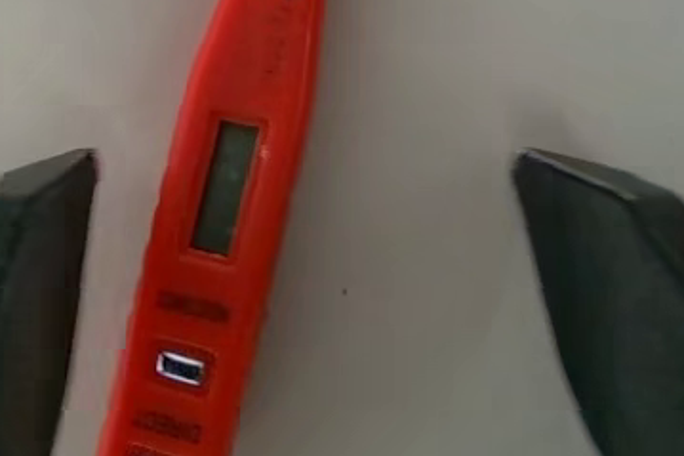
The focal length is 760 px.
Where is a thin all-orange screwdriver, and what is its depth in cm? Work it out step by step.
Pixel: (239, 157)
Edge pixels: (188, 88), (310, 117)
Size in pixels = sqrt((310 - 188)^2 + (117 - 88)^2) = 125 px
Real size ≈ 1.6 cm
Depth = focal length * real size / size in pixels = 760 * 1.6 / 125 = 9.7 cm
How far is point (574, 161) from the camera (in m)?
0.10
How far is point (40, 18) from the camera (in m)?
0.10
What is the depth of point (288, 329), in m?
0.10
